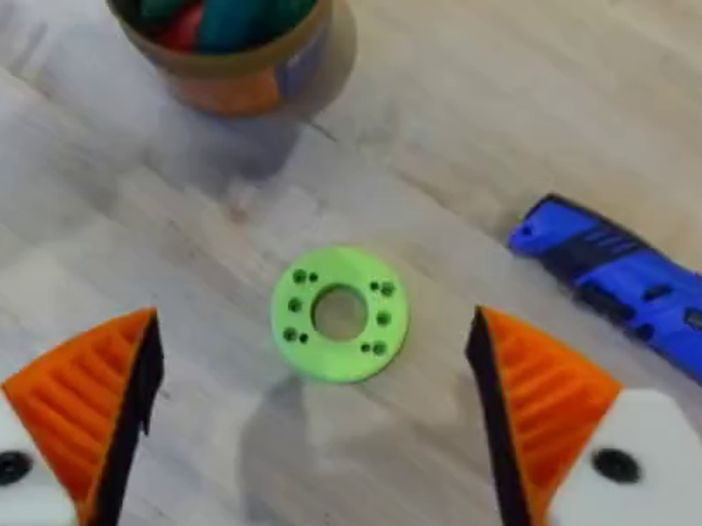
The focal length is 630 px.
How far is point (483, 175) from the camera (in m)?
0.439
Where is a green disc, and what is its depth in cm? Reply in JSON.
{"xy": [335, 361], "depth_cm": 40.3}
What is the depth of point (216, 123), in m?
0.457
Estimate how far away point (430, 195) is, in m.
0.439
